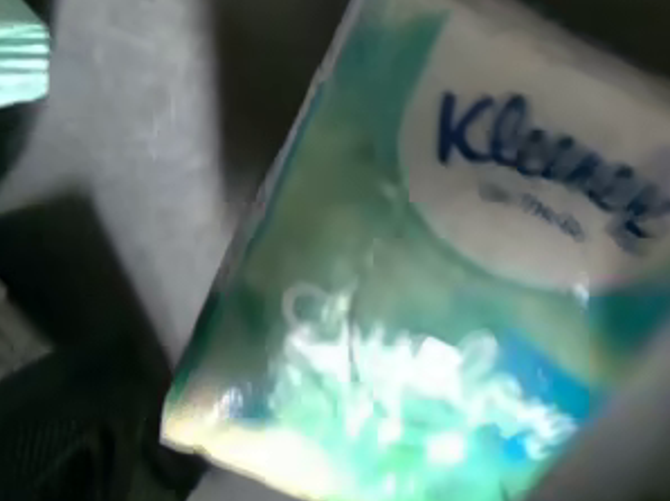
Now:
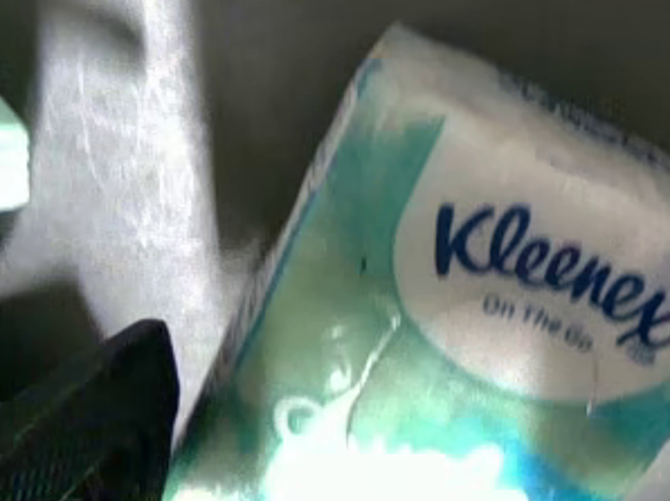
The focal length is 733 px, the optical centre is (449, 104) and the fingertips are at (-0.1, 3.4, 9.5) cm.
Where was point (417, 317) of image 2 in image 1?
[419, 205]
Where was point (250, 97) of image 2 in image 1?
[259, 12]
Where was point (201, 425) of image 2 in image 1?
[213, 319]
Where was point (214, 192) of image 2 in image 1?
[223, 104]
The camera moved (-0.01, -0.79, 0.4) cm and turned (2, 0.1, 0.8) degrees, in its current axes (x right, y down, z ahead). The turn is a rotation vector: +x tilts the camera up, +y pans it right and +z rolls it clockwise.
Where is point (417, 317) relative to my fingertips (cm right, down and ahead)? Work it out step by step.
In image 1: (419, 205)
Lens distortion: small
Without the rotation = (419, 205) rotated by (-2, -0.1, -0.8) degrees = (419, 232)
Parallax in y = 232 − 317 = -85 px
Pixels from centre = 232 − 104 = 128 px
Depth = (focal length × move down − pixels from centre × move ahead) / parallax = (733 × (-0.79) − 128 × 0.4) / (-85) = (-579.07 − 51.2) / (-85) = -630.27 / (-85) = 7.4 cm
Right of the camera = (x − centre x) × depth / focal length = (417 − 449) × 7.4 / 733 = -0.3 cm
Down from the camera = (y − centre y) × depth / focal length = (317 − 104) × 7.4 / 733 = 2.2 cm
Offset = (right, down, depth) − fingertips = (-0.3, 2.2, 7.4) − (-0.1, 3.4, 9.5) = (-0.2, -1.2, -2.1) cm
Would the fingertips close on that exact spot? no
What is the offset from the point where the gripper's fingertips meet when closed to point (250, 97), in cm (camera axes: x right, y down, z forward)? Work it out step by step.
In image 1: (259, 12)
Lens distortion: small
Without the rotation = (259, 12) rotated by (-2, -0.1, -0.8) degrees = (257, 41)
Parallax in y = 41 − 97 = -56 px
Pixels from centre = 41 − 104 = -63 px
Depth = (focal length × move down − pixels from centre × move ahead) / parallax = (733 × (-0.79) − (-63) × 0.4) / (-56) = (-579.07 − (-25.2)) / (-56) = -553.87 / (-56) = 9.9 cm
Right of the camera = (x − centre x) × depth / focal length = (250 − 449) × 9.9 / 733 = -2.7 cm
Down from the camera = (y − centre y) × depth / focal length = (97 − 104) × 9.9 / 733 = -0.1 cm
Offset = (right, down, depth) − fingertips = (-2.7, -0.1, 9.9) − (-0.1, 3.4, 9.5) = (-2.6, -3.5, 0.4) cm
Would the fingertips close on that exact spot? no
